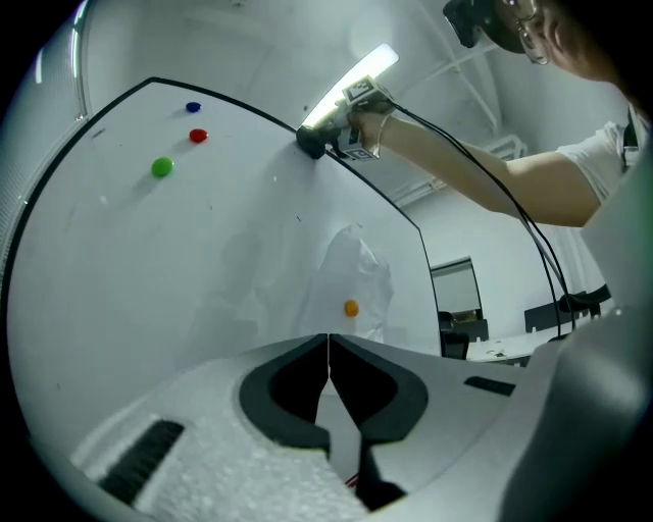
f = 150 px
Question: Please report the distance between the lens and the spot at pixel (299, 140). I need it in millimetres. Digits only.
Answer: 293

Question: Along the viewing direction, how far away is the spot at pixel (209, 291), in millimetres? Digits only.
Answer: 134

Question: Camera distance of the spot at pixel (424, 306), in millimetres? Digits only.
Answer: 530

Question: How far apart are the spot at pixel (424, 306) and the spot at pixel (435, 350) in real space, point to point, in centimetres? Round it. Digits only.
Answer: 22

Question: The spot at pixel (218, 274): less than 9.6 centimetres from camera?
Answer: no

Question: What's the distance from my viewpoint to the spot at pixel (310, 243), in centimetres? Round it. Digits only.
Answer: 24

